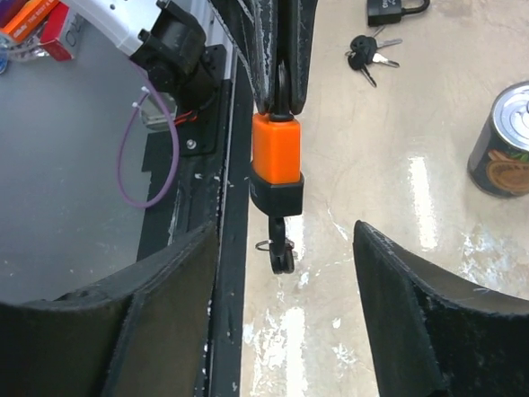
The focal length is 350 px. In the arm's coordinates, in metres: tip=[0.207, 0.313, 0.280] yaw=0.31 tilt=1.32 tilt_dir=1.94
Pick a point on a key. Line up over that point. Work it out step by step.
Key: pixel (357, 59)
Where the gripper would land: (343, 304)
Offset right in the picture: about 0.043 m
Offset up in the picture: about 0.321 m
Picture right, in the arm's axes = (cos(yaw), sin(yaw)) = (cos(0.31), sin(0.31)) = (0.952, 0.305)
Picture up, in the arm's axes = (-sin(yaw), cos(yaw)) = (-0.305, 0.952)
Move = offset right * picture right + offset up * picture up = 0.043 * (0.952, 0.305) + 0.321 * (-0.305, 0.952) = (-0.057, 0.319) m
Goal = tip + move = (0.207, 0.313) + (-0.057, 0.319) = (0.150, 0.632) m
Length of the move = sqrt((-0.057)^2 + 0.319^2) = 0.324 m
Lined up before the move (within 0.02 m)? 0.324 >= 0.02, so no
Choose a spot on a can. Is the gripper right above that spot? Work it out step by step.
Can: pixel (523, 141)
Where the gripper would land: (343, 304)
Offset right in the picture: about 0.170 m
Offset up in the picture: about 0.112 m
Picture right, in the arm's axes = (cos(yaw), sin(yaw)) = (cos(0.31), sin(0.31)) = (0.952, 0.305)
Picture up, in the arm's axes = (-sin(yaw), cos(yaw)) = (-0.305, 0.952)
Move = offset right * picture right + offset up * picture up = 0.170 * (0.952, 0.305) + 0.112 * (-0.305, 0.952) = (0.128, 0.158) m
Goal = tip + move = (0.207, 0.313) + (0.128, 0.158) = (0.335, 0.471) m
Length of the move = sqrt(0.128^2 + 0.158^2) = 0.203 m
Lined up (within 0.02 m)? 0.203 >= 0.02, so no
